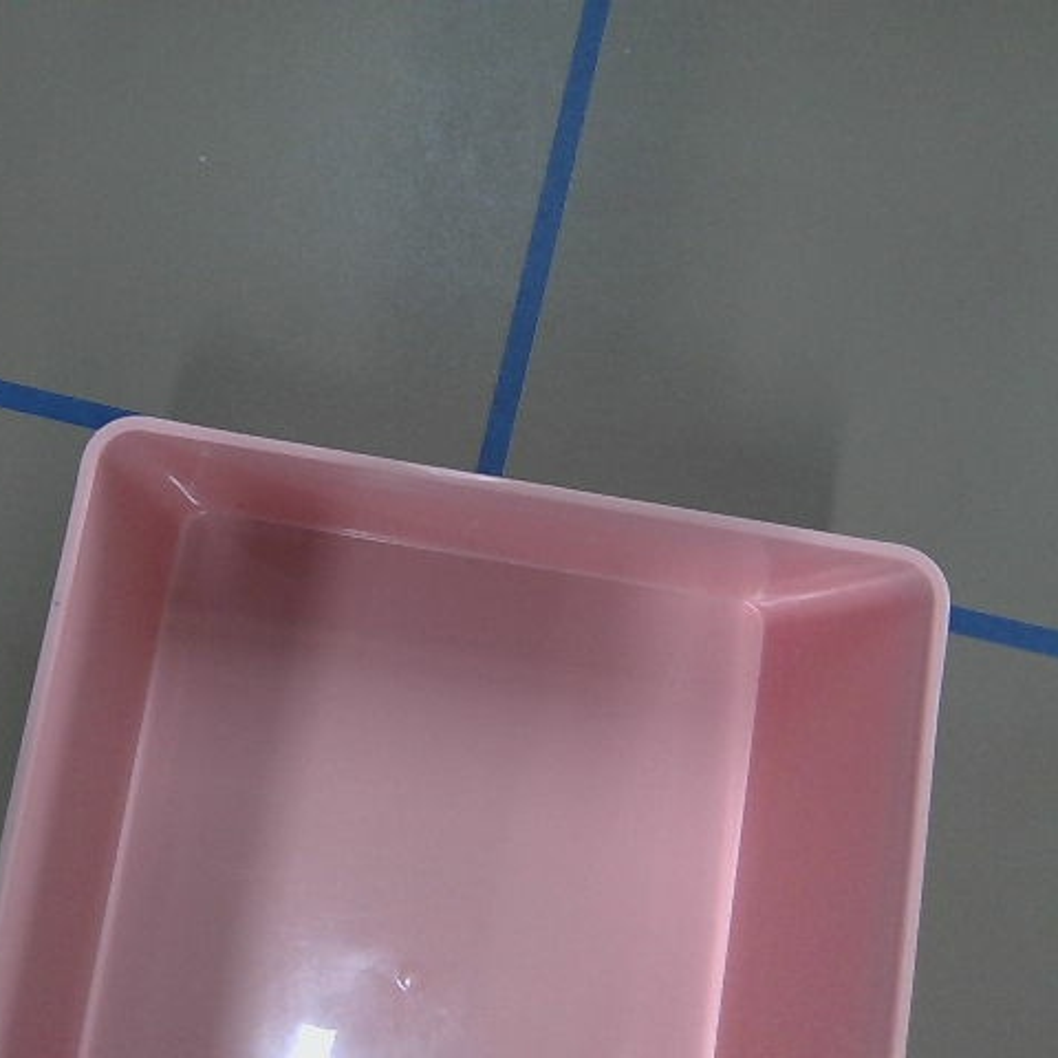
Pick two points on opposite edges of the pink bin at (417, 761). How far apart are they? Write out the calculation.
True span ≈ 24.3 cm
Edges: (27, 732), (918, 883)
Span in pixels = √((918 − 27)² + (883 − 732)²) = 904 px
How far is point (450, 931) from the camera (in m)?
0.362
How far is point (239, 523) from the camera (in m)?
0.380
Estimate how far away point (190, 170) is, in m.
0.398
